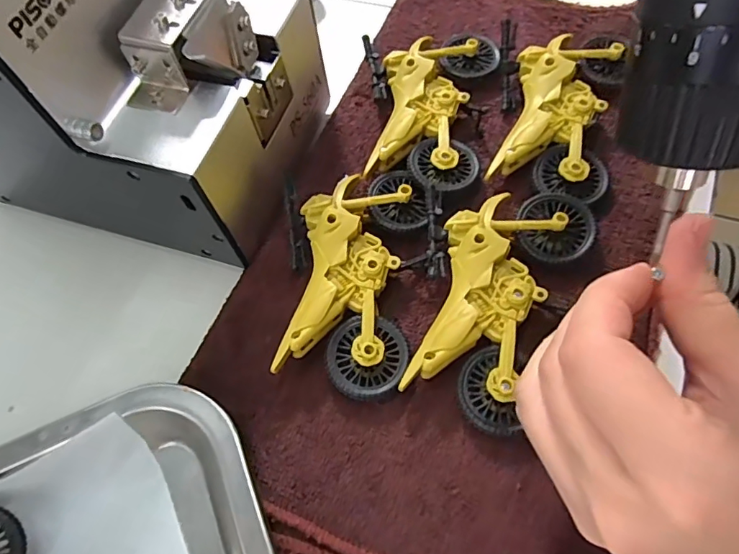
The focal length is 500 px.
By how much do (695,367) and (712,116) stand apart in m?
0.076

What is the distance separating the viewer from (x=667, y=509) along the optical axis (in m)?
0.119

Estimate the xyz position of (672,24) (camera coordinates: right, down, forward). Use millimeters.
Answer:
(63, -53, 107)

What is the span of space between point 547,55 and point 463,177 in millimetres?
86

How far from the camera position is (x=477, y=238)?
235mm

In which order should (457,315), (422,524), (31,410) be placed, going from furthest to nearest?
(31,410) > (457,315) > (422,524)

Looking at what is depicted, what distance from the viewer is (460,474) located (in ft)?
0.684

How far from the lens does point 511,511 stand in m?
0.201

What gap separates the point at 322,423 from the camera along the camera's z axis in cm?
22.4

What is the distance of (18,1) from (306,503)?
0.699ft

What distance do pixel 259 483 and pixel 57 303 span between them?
16.3cm

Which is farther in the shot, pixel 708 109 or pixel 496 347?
pixel 496 347

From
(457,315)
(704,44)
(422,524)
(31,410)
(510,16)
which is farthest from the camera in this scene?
(510,16)

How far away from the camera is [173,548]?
203mm

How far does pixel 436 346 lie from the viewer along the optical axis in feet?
0.710

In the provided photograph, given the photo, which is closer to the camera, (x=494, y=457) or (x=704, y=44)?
(x=704, y=44)

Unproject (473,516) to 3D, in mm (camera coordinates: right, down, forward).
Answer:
(41, 96, 201)

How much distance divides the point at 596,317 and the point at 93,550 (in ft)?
0.707

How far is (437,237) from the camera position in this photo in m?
0.245

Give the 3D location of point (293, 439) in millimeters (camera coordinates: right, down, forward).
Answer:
(-34, 72, 220)

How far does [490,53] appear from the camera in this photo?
306 millimetres

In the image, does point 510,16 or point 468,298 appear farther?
point 510,16

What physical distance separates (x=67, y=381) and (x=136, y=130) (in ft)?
0.442
